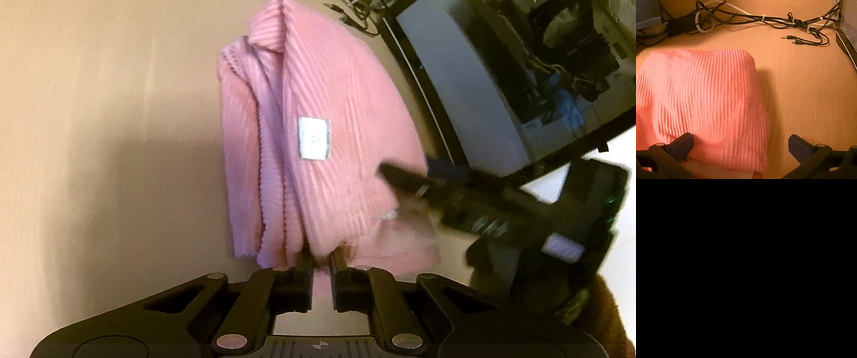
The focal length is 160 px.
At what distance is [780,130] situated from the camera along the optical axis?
190 millimetres

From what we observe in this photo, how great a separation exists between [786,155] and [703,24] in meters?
0.42

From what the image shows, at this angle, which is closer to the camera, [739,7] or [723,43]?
[723,43]

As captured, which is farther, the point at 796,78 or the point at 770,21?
the point at 770,21

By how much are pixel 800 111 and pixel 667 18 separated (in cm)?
53.6

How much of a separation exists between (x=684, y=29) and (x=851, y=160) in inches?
19.25

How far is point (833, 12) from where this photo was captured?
0.34m

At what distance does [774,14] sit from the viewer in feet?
1.34

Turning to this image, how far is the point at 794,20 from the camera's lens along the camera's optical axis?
1.239 ft

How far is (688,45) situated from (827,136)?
1.195 ft

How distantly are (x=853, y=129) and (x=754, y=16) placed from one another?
1.159 ft

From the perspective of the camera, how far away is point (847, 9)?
25.8 cm

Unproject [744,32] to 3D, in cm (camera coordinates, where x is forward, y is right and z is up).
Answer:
(39.4, -0.5, 14.8)

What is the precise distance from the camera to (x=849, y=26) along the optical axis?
264 mm

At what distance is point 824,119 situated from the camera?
0.19 meters

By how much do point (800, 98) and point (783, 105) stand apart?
0.03 metres

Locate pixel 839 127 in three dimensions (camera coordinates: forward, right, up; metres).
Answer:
(0.182, 0.123, -0.048)

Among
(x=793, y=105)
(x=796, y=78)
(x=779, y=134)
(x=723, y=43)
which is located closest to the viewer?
(x=779, y=134)

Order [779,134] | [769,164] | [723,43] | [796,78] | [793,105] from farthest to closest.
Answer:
[723,43]
[796,78]
[793,105]
[779,134]
[769,164]

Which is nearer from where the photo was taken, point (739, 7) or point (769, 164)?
point (769, 164)

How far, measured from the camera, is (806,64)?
0.28 meters

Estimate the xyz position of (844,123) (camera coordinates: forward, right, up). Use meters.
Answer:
(0.185, 0.134, -0.044)

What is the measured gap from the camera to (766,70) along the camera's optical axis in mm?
274
